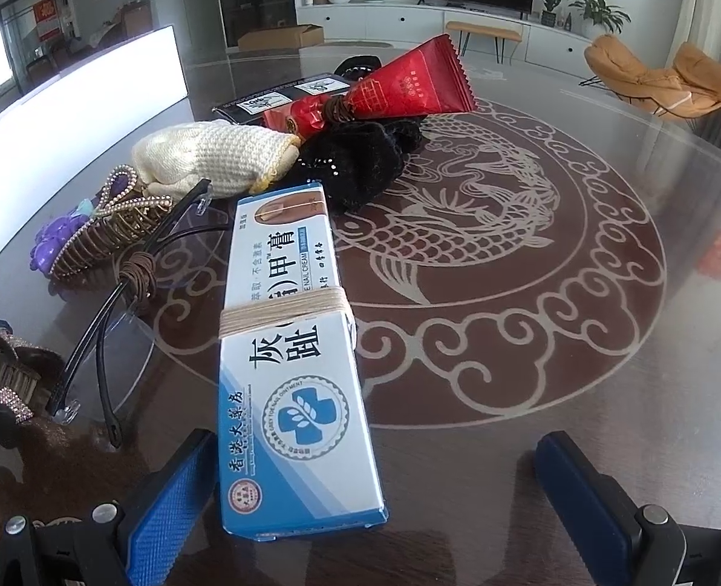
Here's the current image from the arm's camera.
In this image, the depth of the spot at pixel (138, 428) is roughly 118 mm.
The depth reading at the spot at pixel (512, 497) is 98 mm.
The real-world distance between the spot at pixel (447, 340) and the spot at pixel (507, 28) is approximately 2783 mm.
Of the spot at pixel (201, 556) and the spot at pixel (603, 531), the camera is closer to the spot at pixel (603, 531).
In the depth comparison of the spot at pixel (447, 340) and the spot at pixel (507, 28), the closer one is the spot at pixel (447, 340).
